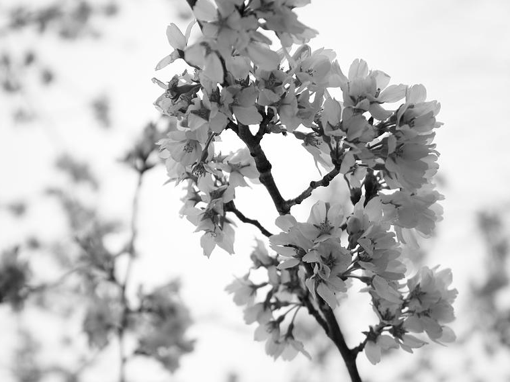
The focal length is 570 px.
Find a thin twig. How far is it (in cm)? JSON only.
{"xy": [313, 187], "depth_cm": 34.7}
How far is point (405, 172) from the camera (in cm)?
33.5
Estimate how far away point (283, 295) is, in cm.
42.2
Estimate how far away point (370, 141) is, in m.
0.34
